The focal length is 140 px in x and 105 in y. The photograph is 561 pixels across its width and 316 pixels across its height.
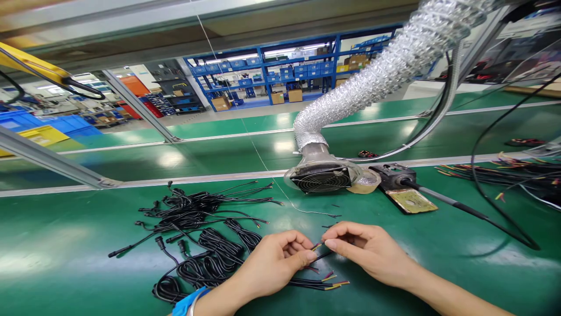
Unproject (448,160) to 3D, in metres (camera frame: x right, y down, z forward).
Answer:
(0.539, -0.002, 0.448)

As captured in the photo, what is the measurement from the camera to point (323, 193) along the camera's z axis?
0.385 m

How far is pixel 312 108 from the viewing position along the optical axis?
331mm

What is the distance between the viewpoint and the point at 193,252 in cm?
30.3

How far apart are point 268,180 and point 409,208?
1.210ft

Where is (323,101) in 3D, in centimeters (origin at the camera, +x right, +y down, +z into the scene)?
(9.0, -17.5, 30.7)

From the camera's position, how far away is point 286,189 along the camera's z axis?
425 mm

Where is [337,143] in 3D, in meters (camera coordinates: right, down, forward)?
(0.270, -0.117, 0.681)

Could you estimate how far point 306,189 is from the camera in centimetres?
34.8

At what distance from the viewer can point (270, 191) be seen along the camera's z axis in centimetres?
40.9

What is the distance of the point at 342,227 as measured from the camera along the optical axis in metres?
0.208

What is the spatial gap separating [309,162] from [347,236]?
18.3 centimetres

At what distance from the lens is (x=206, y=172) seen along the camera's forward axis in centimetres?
91.4

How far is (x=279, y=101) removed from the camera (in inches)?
164.73
